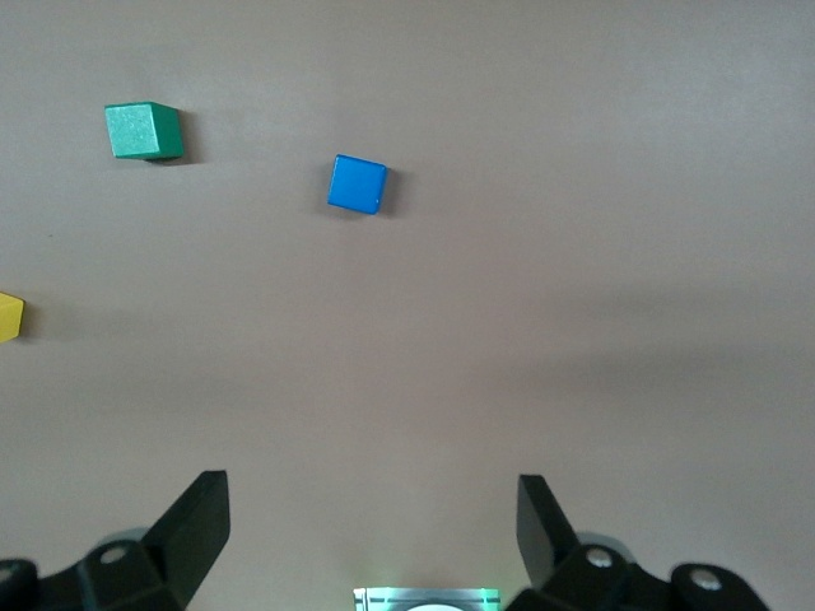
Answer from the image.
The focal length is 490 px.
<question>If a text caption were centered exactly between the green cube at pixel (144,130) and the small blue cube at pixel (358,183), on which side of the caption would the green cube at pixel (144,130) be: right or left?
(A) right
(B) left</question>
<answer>B</answer>
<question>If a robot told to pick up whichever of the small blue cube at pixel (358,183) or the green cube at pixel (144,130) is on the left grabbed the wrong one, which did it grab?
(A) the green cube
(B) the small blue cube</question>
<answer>B</answer>
